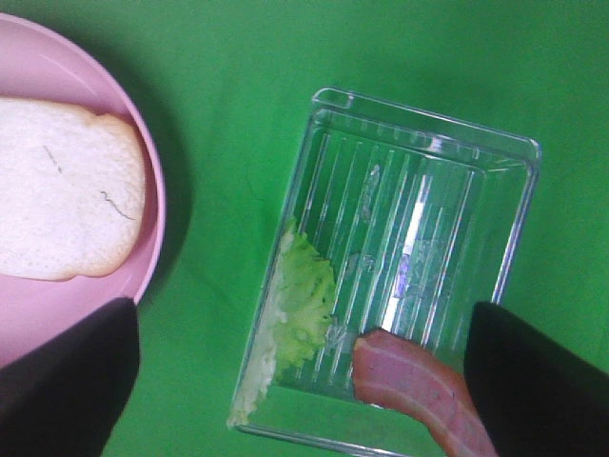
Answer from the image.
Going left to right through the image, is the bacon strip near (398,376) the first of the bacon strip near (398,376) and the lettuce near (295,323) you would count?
No.

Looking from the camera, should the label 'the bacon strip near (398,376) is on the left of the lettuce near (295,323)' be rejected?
Yes.

